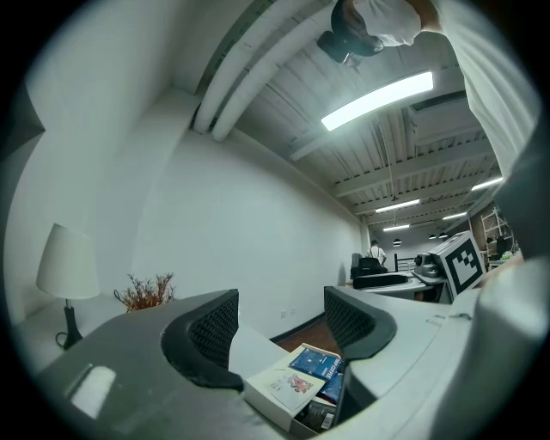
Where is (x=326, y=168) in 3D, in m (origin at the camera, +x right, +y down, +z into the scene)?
(0.954, -0.972, 2.282)

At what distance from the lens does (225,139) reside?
131.8 centimetres

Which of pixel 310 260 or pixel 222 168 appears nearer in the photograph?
pixel 222 168

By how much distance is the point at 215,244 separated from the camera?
107.8 centimetres

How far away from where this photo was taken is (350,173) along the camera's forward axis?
7.565 ft

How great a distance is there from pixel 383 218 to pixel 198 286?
4731 millimetres

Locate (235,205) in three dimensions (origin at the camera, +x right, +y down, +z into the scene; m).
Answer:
(-0.412, -0.142, 1.268)

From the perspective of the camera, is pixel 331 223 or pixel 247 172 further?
pixel 331 223

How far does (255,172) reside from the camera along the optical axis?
150.6cm

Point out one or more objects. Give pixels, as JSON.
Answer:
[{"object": "box", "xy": [284, 397]}]

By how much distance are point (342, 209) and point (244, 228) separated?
2595 millimetres

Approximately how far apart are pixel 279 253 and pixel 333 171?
6.255 ft

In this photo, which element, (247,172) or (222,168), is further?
(247,172)

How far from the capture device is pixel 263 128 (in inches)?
62.92

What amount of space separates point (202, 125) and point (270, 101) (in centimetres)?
84.0

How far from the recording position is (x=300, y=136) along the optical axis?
170.2cm

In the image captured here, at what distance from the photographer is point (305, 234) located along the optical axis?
6.196ft

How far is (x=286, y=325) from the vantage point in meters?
1.37
